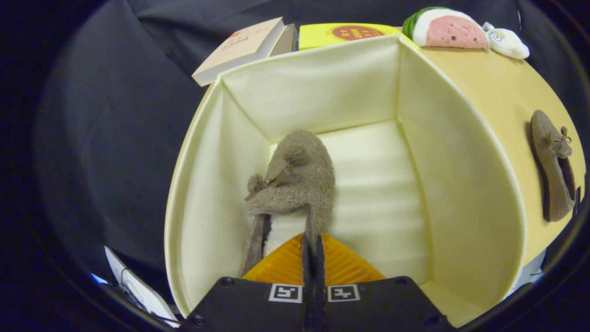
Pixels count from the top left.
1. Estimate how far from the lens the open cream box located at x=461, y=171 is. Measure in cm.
In camera coordinates, the open cream box located at x=461, y=171 has a depth of 9.2 cm.
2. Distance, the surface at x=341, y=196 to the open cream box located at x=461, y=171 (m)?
The surface at x=341, y=196 and the open cream box located at x=461, y=171 sit about 0.137 m from each other.
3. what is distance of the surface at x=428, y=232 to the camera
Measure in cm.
The surface at x=428, y=232 has a depth from the camera of 15.5 cm.
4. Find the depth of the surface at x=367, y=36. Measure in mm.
From the lens, the surface at x=367, y=36 is about 298 mm away.
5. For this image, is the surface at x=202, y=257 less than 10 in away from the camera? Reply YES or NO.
YES.
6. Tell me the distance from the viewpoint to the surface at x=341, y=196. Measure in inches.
The distance from the camera to the surface at x=341, y=196 is 8.3 in.
